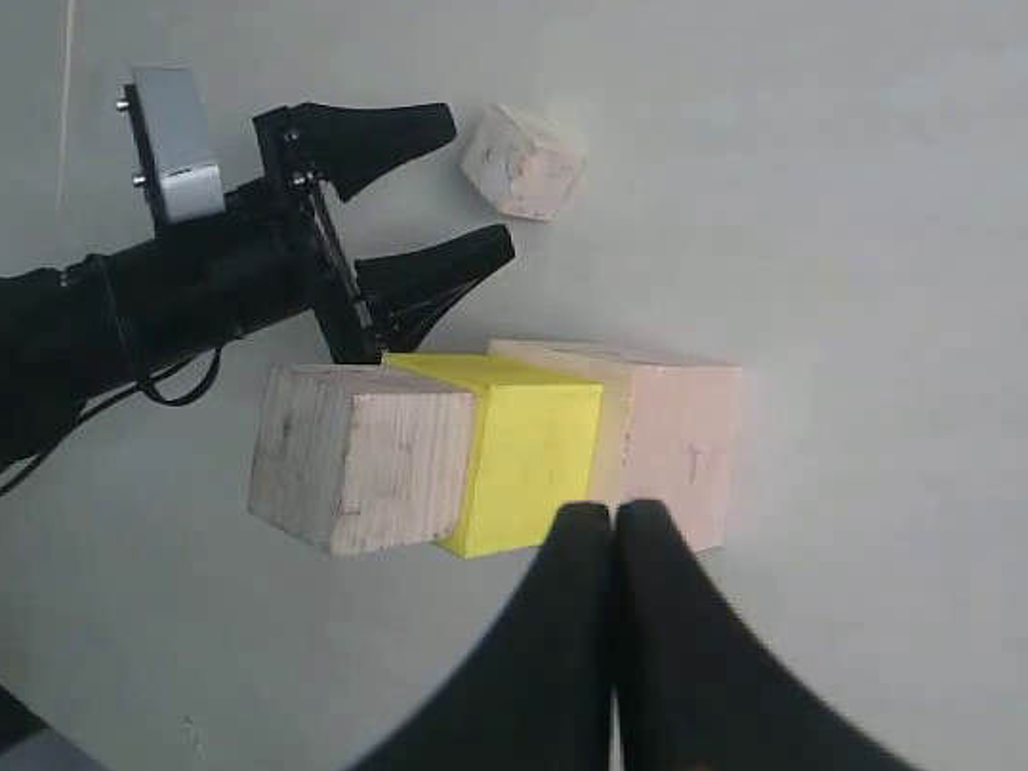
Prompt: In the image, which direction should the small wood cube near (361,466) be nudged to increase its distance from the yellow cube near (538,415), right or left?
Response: left

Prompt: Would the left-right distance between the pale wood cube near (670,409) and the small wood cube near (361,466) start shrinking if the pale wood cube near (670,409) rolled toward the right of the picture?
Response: no

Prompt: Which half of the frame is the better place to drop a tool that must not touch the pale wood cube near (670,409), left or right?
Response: left

